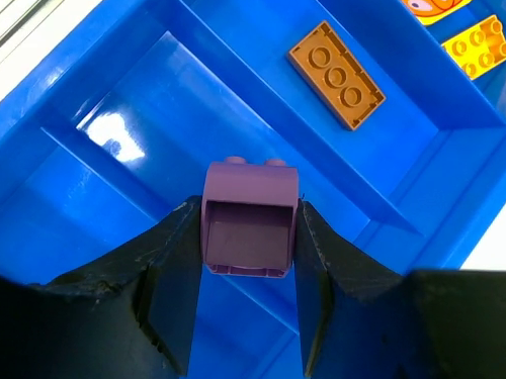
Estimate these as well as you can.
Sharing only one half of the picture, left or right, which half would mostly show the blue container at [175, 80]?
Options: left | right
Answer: left
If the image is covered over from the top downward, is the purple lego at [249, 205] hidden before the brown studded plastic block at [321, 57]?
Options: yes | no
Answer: no
